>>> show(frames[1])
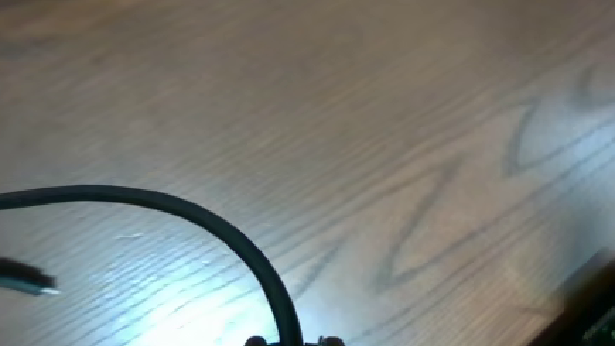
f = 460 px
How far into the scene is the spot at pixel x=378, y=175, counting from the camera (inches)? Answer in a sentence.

In camera coordinates, the spot at pixel x=378, y=175 has a depth of 12.4 in.

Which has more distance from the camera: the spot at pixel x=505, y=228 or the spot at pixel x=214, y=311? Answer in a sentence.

Looking at the spot at pixel x=214, y=311 and the spot at pixel x=505, y=228, the one further back is the spot at pixel x=505, y=228.

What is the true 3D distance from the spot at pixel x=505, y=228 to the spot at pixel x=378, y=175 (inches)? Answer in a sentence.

The spot at pixel x=505, y=228 and the spot at pixel x=378, y=175 are 5.3 in apart.

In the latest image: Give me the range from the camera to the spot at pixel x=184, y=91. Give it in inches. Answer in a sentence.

The spot at pixel x=184, y=91 sits 10.0 in from the camera.

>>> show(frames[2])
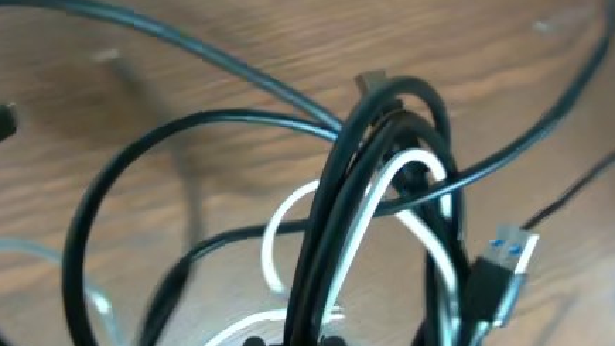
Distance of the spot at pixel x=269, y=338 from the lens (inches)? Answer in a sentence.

Relative to the camera, the spot at pixel x=269, y=338 sits at a depth of 12.2 in.

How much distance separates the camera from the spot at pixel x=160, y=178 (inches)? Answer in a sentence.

The estimated depth of the spot at pixel x=160, y=178 from the camera is 12.0 in.

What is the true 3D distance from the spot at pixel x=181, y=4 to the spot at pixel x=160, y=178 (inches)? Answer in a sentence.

The Euclidean distance from the spot at pixel x=181, y=4 to the spot at pixel x=160, y=178 measures 5.0 in.

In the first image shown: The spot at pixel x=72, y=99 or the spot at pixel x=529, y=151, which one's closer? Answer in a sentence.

Of the two, the spot at pixel x=529, y=151 and the spot at pixel x=72, y=99, the one nearest the camera is the spot at pixel x=72, y=99.

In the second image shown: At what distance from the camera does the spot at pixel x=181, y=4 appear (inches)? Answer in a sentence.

The distance between the lens and the spot at pixel x=181, y=4 is 13.1 in.

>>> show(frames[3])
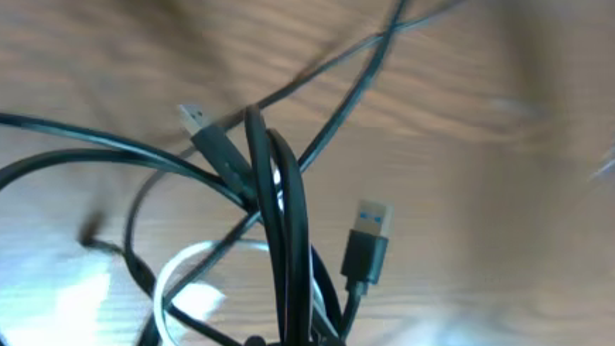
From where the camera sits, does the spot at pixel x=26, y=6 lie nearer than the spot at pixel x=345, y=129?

Yes.

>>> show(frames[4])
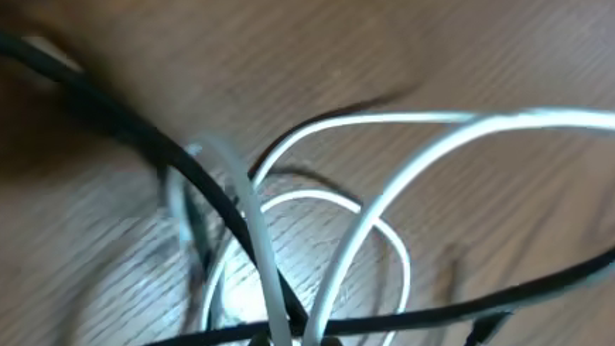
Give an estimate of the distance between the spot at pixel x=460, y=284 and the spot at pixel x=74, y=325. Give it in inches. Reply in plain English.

Straight-line distance, the spot at pixel x=460, y=284 to the spot at pixel x=74, y=325: 6.5 in.

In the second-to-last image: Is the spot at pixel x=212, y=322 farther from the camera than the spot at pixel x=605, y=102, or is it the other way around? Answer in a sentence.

Of the pair the spot at pixel x=212, y=322 and the spot at pixel x=605, y=102, the one farther out is the spot at pixel x=605, y=102.

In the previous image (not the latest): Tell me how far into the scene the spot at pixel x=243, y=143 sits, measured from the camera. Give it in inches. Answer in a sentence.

In camera coordinates, the spot at pixel x=243, y=143 has a depth of 12.9 in.

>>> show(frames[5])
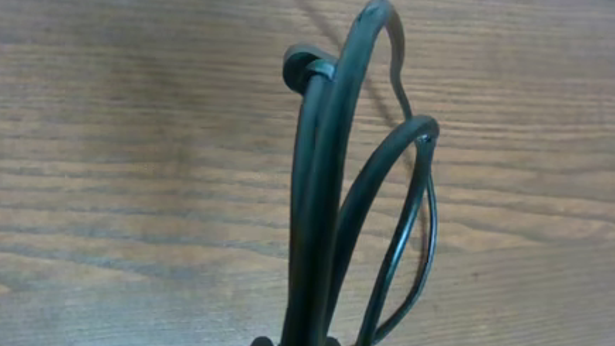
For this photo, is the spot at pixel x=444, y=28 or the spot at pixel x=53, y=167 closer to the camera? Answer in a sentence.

Depth-wise, of the spot at pixel x=444, y=28 and the spot at pixel x=53, y=167, the nearer is the spot at pixel x=53, y=167.

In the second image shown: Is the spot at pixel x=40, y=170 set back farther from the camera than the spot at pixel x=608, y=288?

No.

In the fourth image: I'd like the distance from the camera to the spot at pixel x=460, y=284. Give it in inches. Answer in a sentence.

Looking through the camera, the spot at pixel x=460, y=284 is about 8.5 in away.

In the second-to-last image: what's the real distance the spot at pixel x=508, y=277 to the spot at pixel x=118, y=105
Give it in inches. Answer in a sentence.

In the real scene, the spot at pixel x=508, y=277 and the spot at pixel x=118, y=105 are separated by 7.9 in, point to point.

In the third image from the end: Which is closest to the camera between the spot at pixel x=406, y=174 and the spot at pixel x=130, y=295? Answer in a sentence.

When the spot at pixel x=406, y=174 and the spot at pixel x=130, y=295 are compared by distance to the camera, the closer is the spot at pixel x=130, y=295.

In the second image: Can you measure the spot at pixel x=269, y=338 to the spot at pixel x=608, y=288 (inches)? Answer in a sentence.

Measured point to point, the spot at pixel x=269, y=338 and the spot at pixel x=608, y=288 are 12.3 in apart.

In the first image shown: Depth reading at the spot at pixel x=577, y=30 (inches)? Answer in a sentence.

The distance from the camera to the spot at pixel x=577, y=30 comes out to 15.2 in.

